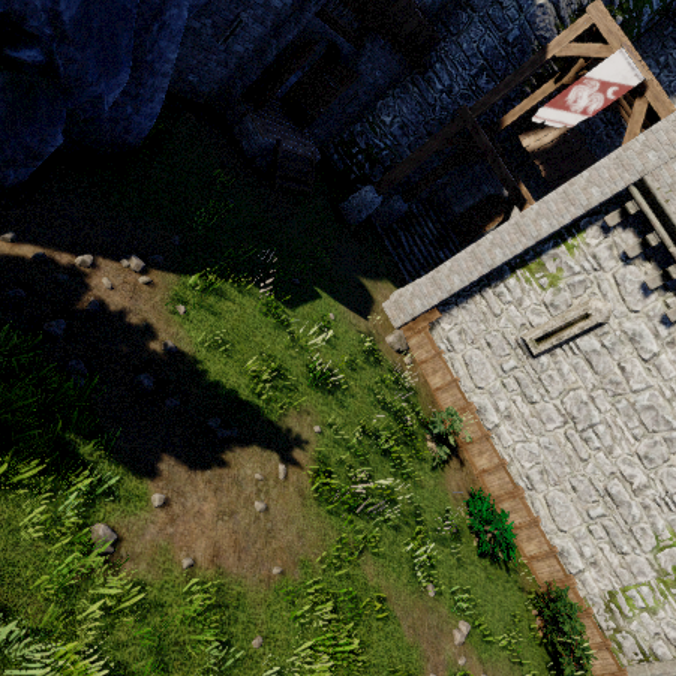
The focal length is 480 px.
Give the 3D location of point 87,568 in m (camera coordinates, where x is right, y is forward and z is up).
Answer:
(-3.10, 6.33, -2.88)

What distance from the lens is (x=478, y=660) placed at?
11183mm

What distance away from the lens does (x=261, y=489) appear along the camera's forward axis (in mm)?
8942

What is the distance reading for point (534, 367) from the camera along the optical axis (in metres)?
14.4

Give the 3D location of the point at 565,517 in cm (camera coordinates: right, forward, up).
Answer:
(707, 1456, -552)

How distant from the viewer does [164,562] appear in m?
7.07

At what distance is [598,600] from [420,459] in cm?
730

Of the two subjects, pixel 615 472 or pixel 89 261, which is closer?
pixel 89 261

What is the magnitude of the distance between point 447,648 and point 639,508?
7158 mm

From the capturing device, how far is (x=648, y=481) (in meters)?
13.2

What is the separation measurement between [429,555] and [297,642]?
4.44 metres

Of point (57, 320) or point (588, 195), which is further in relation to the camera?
point (588, 195)

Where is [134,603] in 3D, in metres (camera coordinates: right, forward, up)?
(-2.62, 6.55, -3.43)

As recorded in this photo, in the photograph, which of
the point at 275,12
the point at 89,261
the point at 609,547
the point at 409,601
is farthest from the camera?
the point at 609,547

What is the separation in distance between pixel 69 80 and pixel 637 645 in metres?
19.5

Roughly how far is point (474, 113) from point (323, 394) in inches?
400

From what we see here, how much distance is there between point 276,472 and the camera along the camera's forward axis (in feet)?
30.7

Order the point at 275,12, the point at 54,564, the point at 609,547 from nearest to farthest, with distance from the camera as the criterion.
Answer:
the point at 54,564 → the point at 275,12 → the point at 609,547

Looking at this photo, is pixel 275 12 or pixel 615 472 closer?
pixel 275 12

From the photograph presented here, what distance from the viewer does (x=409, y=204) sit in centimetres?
2115

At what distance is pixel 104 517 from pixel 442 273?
11279 millimetres

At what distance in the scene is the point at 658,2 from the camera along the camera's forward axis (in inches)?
575

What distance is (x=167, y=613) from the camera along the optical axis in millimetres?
6782
